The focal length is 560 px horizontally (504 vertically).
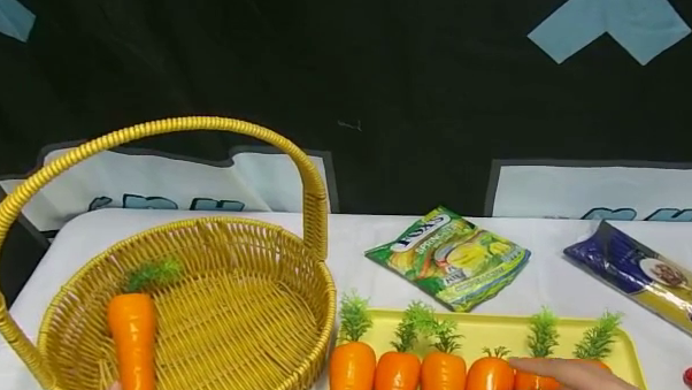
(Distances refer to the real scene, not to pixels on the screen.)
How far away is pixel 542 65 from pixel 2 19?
1.569ft

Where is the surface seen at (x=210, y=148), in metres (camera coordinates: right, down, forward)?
(-0.146, -0.055, 0.638)

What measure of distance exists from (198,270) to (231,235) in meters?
0.062

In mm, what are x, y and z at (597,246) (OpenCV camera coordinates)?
(294, 67, 624)

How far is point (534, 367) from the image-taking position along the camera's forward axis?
1.292ft

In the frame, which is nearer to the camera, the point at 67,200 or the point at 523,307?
the point at 523,307

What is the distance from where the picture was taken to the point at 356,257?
2.195 ft

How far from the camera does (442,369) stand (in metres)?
0.493

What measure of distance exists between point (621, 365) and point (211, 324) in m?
0.417

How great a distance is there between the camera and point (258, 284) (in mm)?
625

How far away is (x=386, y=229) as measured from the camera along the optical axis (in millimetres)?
693

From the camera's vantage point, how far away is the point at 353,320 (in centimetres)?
56.0

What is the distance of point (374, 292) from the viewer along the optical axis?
618 mm

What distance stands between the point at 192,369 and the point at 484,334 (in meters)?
0.282

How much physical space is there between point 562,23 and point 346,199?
33.9cm

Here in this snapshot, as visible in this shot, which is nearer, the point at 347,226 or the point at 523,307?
the point at 523,307

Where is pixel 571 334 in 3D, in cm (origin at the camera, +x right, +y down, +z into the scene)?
(23.1, 16.0, 54.3)

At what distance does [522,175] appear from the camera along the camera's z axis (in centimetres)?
65.0

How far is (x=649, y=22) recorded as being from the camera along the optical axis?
0.484 metres

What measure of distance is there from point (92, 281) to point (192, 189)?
0.611 ft
